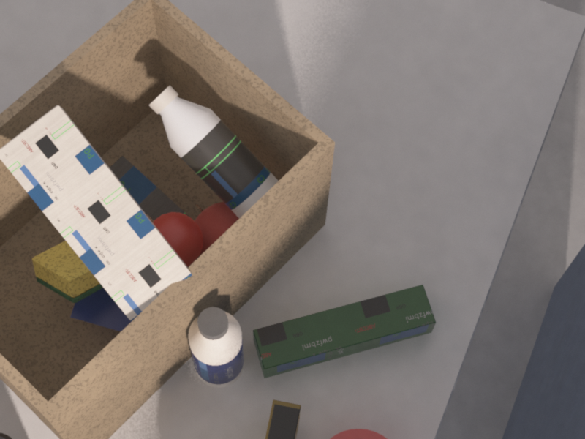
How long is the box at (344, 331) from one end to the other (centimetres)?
approx. 20 cm
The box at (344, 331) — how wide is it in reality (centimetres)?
approx. 6 cm
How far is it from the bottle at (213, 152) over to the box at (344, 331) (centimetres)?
approx. 24 cm
